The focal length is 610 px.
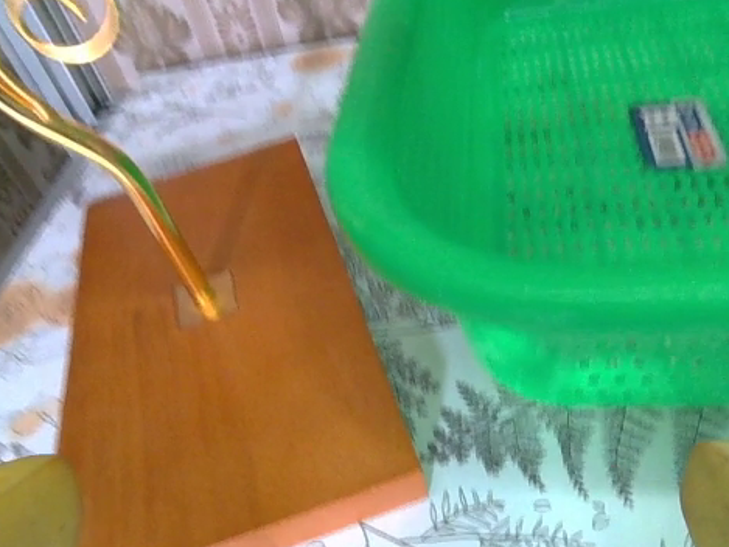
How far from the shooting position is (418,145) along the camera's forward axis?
0.687ft

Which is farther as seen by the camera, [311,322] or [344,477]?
[311,322]

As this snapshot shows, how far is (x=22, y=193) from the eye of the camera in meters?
0.45

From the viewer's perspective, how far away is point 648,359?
0.527ft

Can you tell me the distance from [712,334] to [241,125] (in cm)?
32.9

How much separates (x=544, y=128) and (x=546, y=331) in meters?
0.22

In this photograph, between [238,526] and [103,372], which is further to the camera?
[103,372]

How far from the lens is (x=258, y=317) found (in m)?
0.24

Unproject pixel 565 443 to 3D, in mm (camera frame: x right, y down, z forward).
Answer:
(66, 56, 199)

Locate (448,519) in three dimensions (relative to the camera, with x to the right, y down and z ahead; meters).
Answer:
(0.026, 0.077, 0.190)

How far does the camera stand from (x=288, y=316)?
0.785 feet

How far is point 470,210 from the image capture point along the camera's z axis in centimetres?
26.6

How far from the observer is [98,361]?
24.2cm

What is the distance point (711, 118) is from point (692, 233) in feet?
0.28

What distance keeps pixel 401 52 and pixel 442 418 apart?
13.1cm

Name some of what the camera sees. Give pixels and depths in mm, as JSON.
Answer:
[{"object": "small sticker", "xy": [676, 135], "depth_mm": 287}]

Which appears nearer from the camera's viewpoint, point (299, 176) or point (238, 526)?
point (238, 526)

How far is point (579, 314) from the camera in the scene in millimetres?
118
